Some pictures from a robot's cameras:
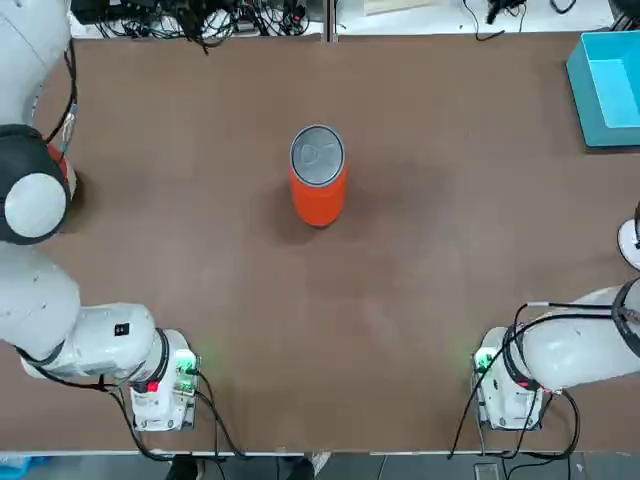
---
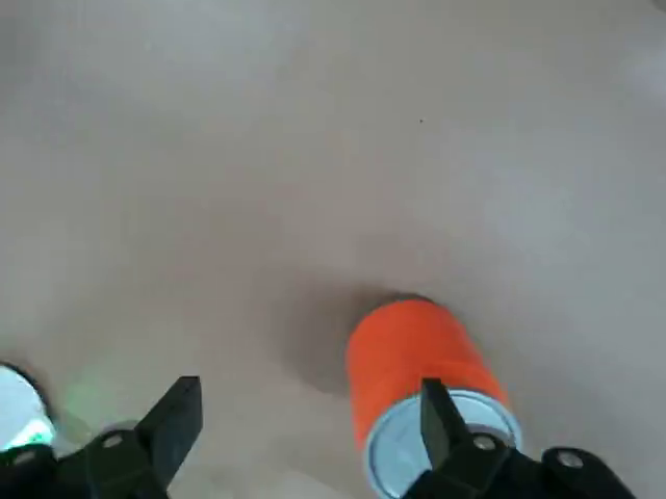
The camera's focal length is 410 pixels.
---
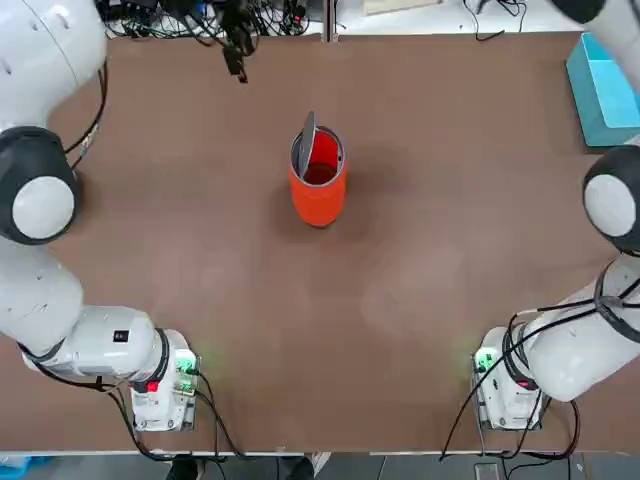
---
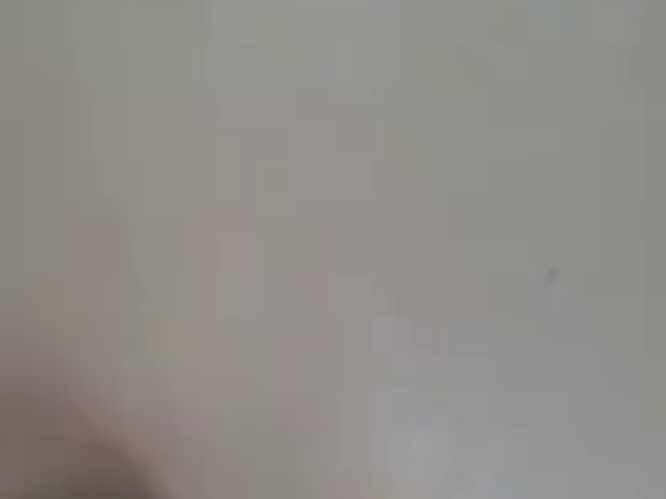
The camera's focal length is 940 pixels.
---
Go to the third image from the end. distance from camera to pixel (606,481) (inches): 3.3
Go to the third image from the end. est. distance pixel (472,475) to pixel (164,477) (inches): 3.0
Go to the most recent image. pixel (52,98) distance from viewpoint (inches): 19.8
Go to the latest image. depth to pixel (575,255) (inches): 20.9
